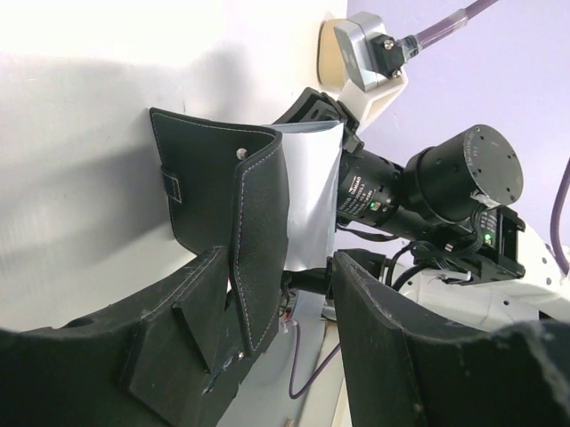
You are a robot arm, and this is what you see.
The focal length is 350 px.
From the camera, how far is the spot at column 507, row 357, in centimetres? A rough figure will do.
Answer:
Roughly 3 centimetres.
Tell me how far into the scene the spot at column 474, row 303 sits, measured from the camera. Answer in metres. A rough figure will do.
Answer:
I'd estimate 0.45 metres.
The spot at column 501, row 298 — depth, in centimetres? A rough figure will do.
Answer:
It's 44 centimetres away.
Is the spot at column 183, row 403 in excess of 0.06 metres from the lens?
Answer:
Yes.
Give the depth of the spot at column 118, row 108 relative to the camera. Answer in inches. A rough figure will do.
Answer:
It's about 8 inches away.
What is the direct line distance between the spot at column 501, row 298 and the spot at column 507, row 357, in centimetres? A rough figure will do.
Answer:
Around 48 centimetres.
